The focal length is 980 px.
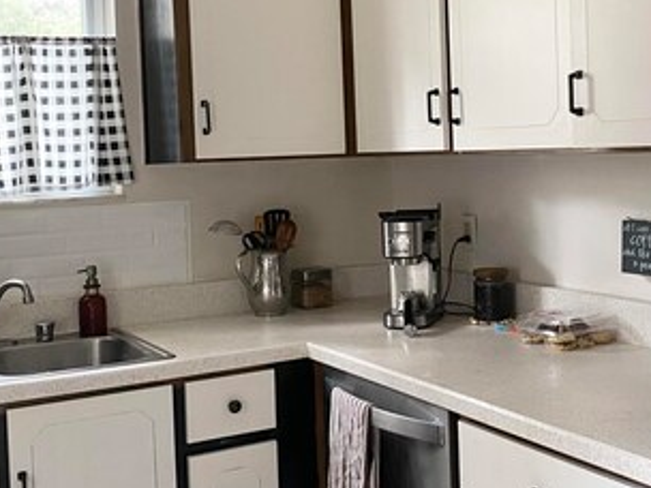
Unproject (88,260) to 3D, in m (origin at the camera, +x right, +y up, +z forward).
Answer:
(-0.66, -0.04, 2.83)

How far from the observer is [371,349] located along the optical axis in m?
2.34

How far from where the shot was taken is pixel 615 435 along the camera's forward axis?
1.58m

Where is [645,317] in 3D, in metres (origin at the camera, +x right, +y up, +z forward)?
(0.73, -0.17, 2.23)

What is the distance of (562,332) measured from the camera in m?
2.25

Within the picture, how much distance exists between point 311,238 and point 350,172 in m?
0.25

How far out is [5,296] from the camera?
108 inches

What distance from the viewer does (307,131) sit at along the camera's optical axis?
108 inches

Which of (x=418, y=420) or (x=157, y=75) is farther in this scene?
(x=157, y=75)

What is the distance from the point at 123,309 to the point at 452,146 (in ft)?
3.57

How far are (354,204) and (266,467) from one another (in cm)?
100

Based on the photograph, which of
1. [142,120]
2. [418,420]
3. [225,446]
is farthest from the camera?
[142,120]

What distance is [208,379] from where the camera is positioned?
2389mm

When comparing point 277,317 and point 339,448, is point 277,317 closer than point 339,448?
No

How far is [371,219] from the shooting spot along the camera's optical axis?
126 inches

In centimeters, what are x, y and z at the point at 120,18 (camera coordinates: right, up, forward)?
(-59, 65, 282)

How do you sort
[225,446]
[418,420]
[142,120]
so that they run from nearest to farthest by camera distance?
[418,420] < [225,446] < [142,120]

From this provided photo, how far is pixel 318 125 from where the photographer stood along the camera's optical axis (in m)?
2.76

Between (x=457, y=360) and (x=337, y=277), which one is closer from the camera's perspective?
(x=457, y=360)

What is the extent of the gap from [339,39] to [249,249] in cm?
67

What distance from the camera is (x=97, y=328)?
2776mm

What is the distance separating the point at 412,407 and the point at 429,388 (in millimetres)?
108

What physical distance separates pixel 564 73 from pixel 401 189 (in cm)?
126
